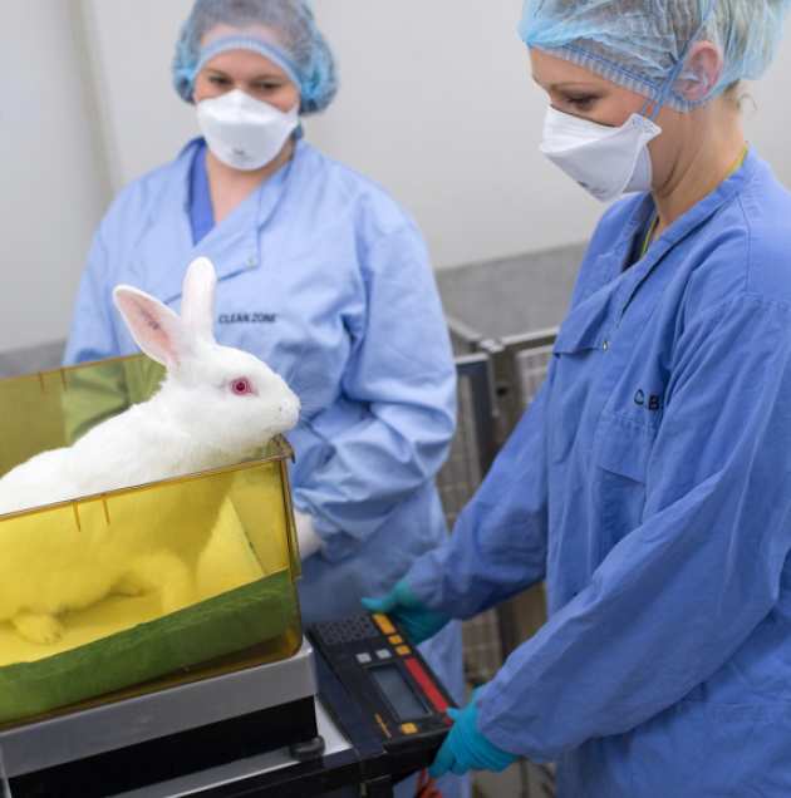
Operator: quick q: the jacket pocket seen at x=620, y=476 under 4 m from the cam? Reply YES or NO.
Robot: YES.
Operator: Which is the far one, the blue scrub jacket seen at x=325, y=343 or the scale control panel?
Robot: blue scrub jacket
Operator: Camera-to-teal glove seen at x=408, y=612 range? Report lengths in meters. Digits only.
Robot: 2.13
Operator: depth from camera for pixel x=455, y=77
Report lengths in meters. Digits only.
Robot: 3.04
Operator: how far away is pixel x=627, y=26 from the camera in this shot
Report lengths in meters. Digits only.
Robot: 1.74
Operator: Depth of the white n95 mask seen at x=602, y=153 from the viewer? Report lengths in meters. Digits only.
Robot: 1.78
